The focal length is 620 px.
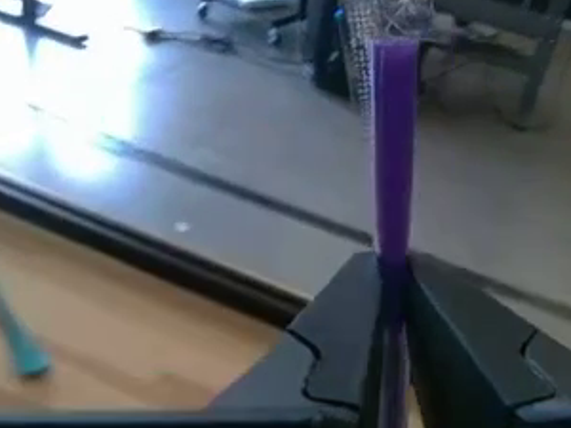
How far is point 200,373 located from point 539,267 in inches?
68.17

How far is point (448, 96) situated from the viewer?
2969 mm

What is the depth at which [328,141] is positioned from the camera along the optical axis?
7.896 feet

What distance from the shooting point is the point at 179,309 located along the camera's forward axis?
44.4 centimetres

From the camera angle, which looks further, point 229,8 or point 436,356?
point 229,8

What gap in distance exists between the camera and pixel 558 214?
7.147ft

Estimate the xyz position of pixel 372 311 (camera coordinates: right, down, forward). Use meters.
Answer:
(0.011, 0.013, 0.081)

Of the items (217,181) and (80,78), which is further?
(80,78)

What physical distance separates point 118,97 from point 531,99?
73.39 inches

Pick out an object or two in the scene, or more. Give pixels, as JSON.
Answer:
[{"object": "purple handle", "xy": [391, 170]}]

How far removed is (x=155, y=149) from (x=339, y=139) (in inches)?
28.10

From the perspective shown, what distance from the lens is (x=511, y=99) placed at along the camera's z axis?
303.0 cm

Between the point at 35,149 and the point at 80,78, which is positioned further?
the point at 80,78

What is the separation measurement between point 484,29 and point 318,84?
2.956ft

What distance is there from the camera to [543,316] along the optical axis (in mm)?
1706

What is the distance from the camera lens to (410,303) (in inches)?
3.82

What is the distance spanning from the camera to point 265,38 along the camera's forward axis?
3250 mm

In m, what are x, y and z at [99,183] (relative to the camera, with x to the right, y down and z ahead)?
(-0.569, -0.098, 1.973)
